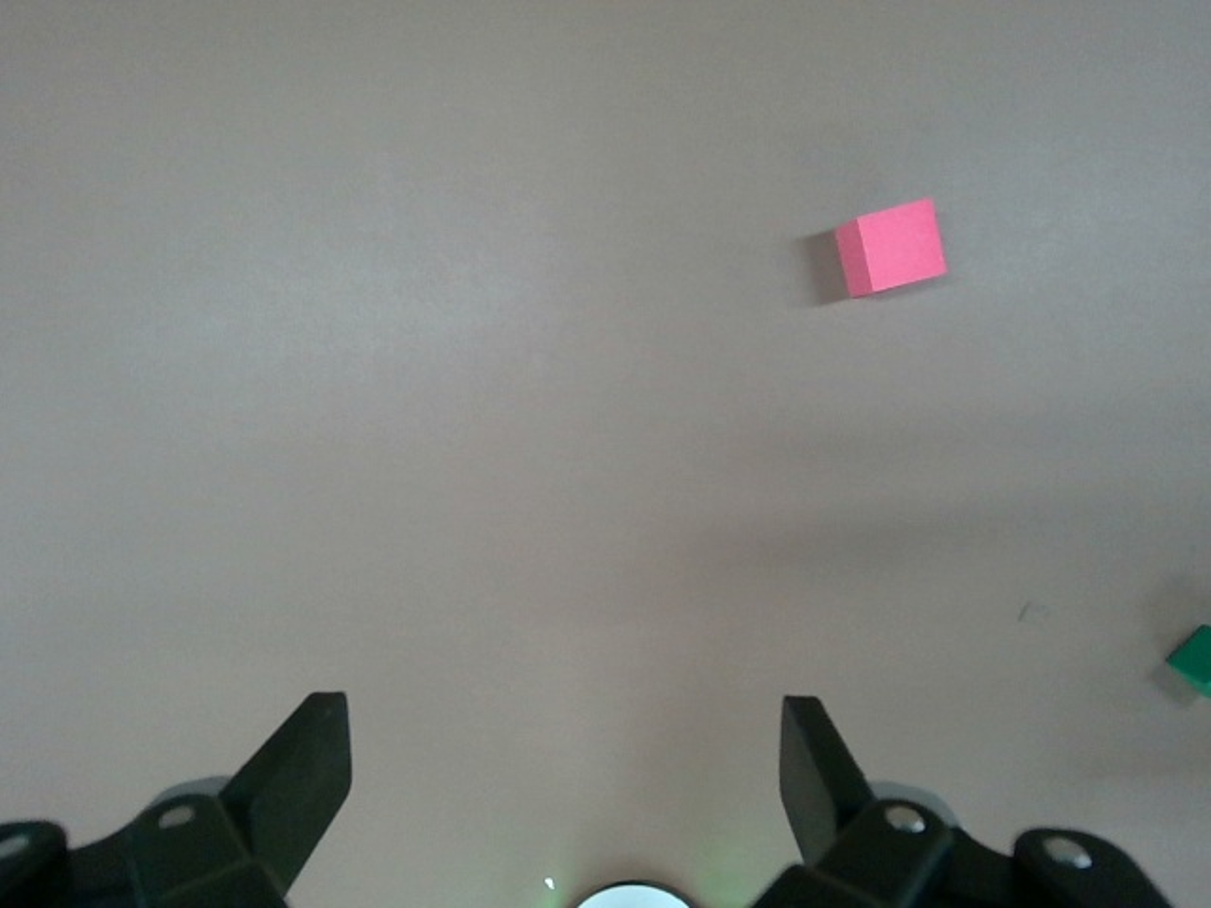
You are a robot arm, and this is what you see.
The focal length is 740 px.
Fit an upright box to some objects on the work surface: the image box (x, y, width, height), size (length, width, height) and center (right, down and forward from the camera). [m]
pink cube: [834, 199, 112, 98], [0.069, 0.060, 0.059], [0.225, -0.164, 0.592] m

